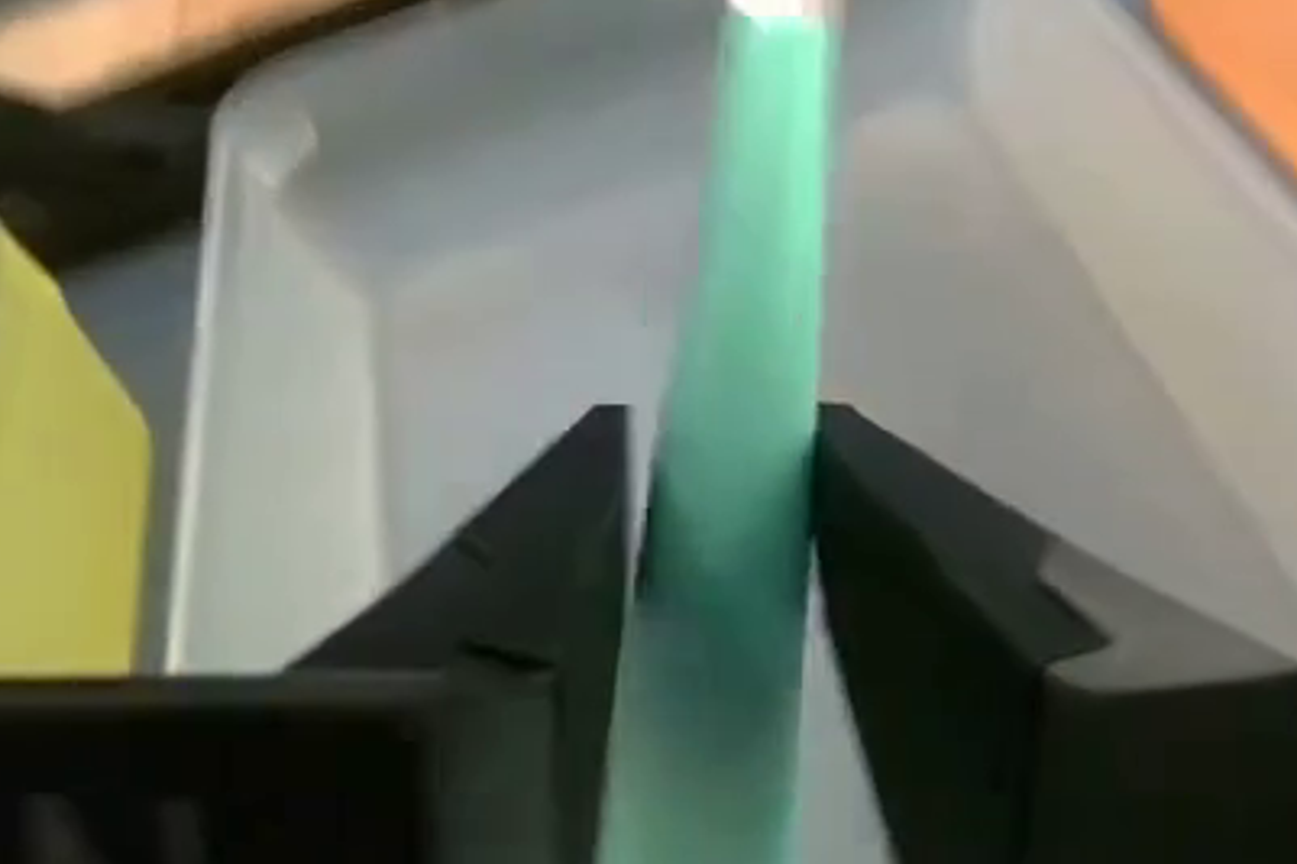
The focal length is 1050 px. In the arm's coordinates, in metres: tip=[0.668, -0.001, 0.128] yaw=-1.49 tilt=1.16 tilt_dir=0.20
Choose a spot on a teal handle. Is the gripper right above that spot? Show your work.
Teal handle: pixel (700, 794)
Going straight down, the gripper lands at: (747, 467)
Offset right in the image ≈ -0.006 m
Offset up in the image ≈ -0.033 m
Image right, in the arm's axes = (cos(yaw), sin(yaw)) = (cos(-1.49), sin(-1.49)) = (0.081, -0.997)
Image up, in the arm's axes = (-sin(yaw), cos(yaw)) = (0.997, 0.081)
Move = offset right · image right + offset up · image up = -0.006 · (0.081, -0.997) + (-0.033) · (0.997, 0.081) = (-0.033, 0.003) m
Goal = tip + move = (0.668, -0.001) + (-0.033, 0.003) = (0.635, 0.002) m
Distance to move = √((-0.033)² + 0.003²) = 0.033 m
Lined up (within 0.02 m)? 0.033 ≥ 0.02, so no
